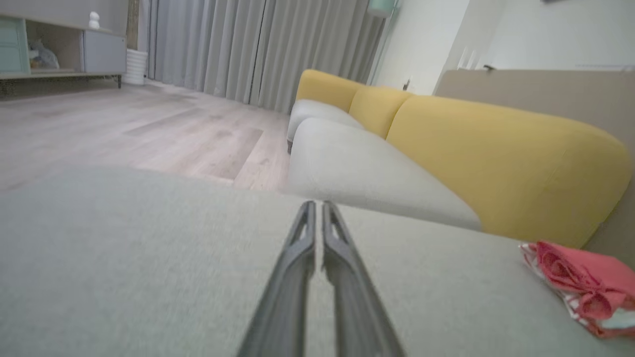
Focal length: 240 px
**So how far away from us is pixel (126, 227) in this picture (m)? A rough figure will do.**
From the viewpoint of this photo, pixel (126, 227) is 0.25 m away.

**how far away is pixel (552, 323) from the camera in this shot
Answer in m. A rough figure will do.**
Pixel (552, 323) lies at roughly 0.28 m from the camera.

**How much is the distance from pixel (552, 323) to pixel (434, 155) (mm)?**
A straight line from pixel (552, 323) to pixel (434, 155) would be 892 mm long.

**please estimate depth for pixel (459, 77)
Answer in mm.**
The distance between the lens and pixel (459, 77) is 1508 mm.

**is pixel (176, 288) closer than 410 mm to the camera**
yes

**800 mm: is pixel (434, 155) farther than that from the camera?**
yes

